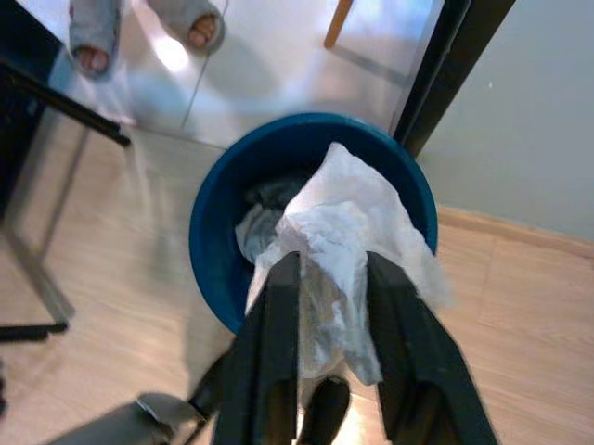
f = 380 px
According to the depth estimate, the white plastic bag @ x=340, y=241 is 4 inches from the camera.
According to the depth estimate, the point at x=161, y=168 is 30 inches from the camera.
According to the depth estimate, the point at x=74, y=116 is 26 inches from the camera.
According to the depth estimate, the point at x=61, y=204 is 30 inches from the camera.
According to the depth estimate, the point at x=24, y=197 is 31 inches from the camera.
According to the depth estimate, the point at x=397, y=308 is 3 inches from the camera.
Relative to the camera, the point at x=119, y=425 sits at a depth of 13 inches.
